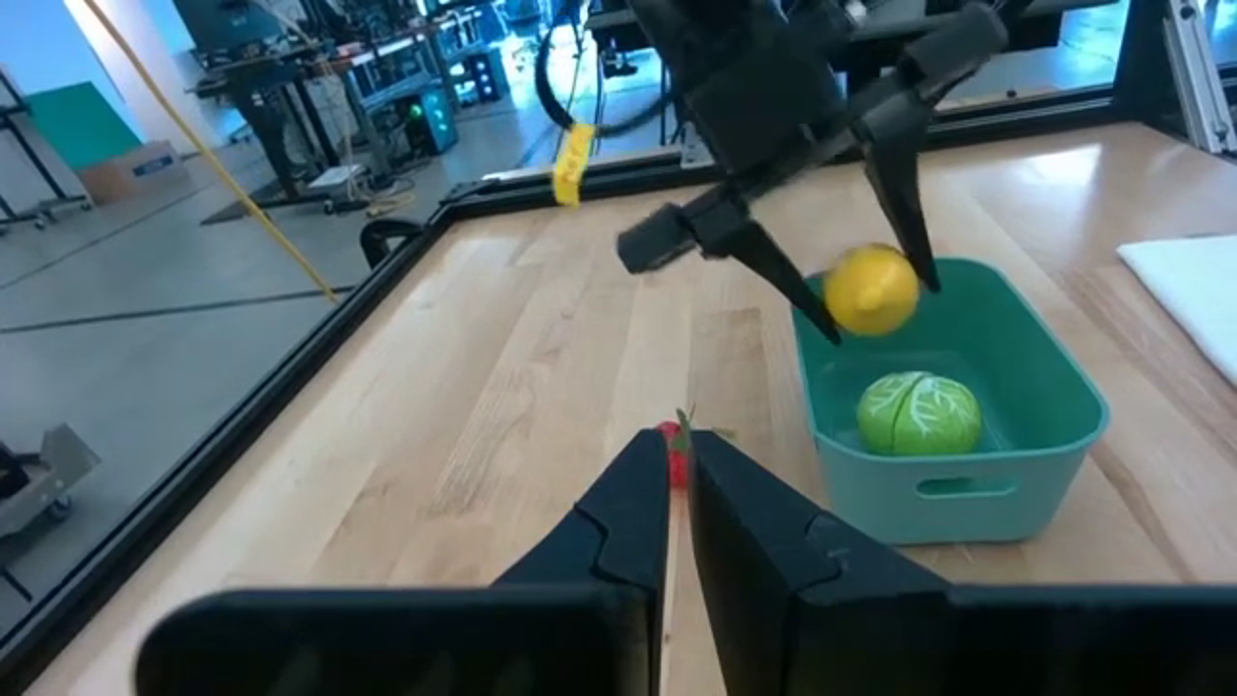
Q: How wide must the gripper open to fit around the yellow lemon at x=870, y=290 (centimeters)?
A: 4.0
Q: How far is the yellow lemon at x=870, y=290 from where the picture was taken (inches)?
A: 10.5
